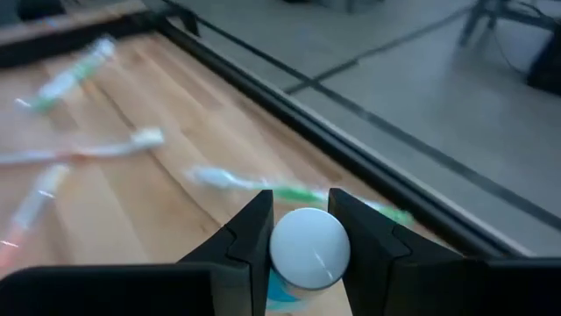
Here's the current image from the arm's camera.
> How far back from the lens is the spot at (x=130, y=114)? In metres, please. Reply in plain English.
The camera is separated from the spot at (x=130, y=114) by 0.34 metres.
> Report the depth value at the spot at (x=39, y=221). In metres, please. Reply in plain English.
The depth of the spot at (x=39, y=221) is 0.24 metres.
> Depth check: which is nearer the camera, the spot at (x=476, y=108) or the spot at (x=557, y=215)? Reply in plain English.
Between the spot at (x=476, y=108) and the spot at (x=557, y=215), the lens is nearest to the spot at (x=557, y=215).
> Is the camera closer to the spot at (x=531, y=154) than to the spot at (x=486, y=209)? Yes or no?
no
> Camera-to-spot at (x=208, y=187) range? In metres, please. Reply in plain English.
Relative to the camera, the spot at (x=208, y=187) sits at a depth of 0.27 metres.
